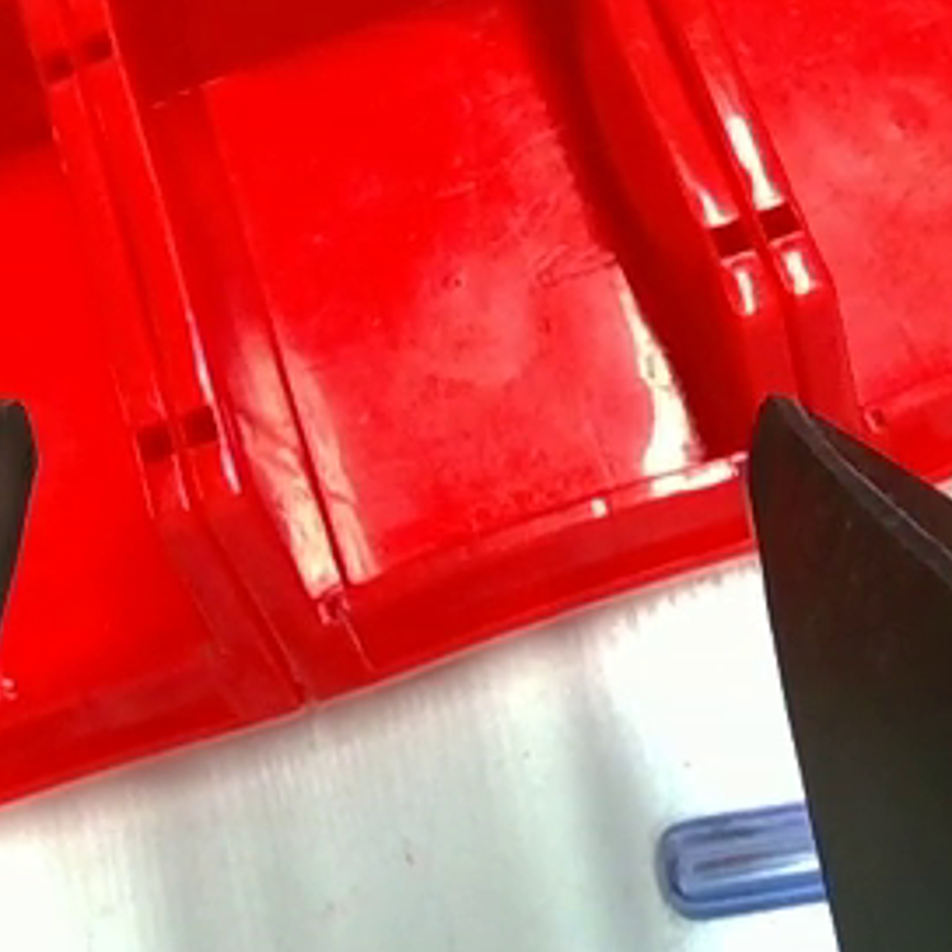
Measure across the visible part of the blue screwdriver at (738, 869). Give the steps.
True size ≈ 2.1 cm
Edge pixels: (729, 815), (746, 915)
Size in pixels = √((746 - 729)² + (915 - 815)²) = 101 px
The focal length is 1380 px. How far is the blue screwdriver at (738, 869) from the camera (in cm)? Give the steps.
Distance = focal length · true size / size in pixels = 1380 · 2.1 / 101 = 28.7 cm
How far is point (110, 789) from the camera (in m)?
0.331
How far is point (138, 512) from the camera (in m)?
0.345
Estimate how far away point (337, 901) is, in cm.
31.6
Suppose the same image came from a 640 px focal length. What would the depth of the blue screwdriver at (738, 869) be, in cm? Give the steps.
Distance = focal length · true size / size in pixels = 640 · 2.1 / 101 = 13.3 cm
